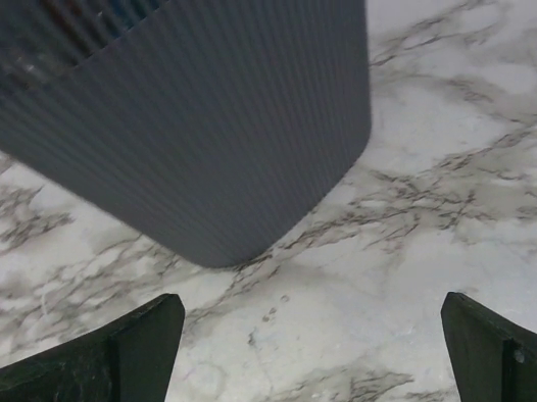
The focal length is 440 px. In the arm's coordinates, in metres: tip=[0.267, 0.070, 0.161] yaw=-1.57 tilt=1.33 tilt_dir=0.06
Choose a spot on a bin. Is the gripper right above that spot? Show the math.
Bin: at (181, 106)
Spot straight below the gripper: (370, 376)
Gap right in the image: about -0.051 m
Gap up in the image: about 0.082 m
Image right, in the arm's axes = (cos(yaw), sin(yaw)) = (cos(-1.57), sin(-1.57)) = (0.001, -1.000)
Image up, in the arm's axes = (-sin(yaw), cos(yaw)) = (1.000, 0.001)
Move = gap right * image right + gap up * image up = -0.051 * (0.001, -1.000) + 0.082 * (1.000, 0.001) = (0.082, 0.051) m
Target = tip + move = (0.267, 0.070) + (0.082, 0.051) = (0.349, 0.121) m
Length of the move = sqrt(0.082^2 + 0.051^2) = 0.097 m
Lined up (within 0.02 m)? 0.097 >= 0.02, so no
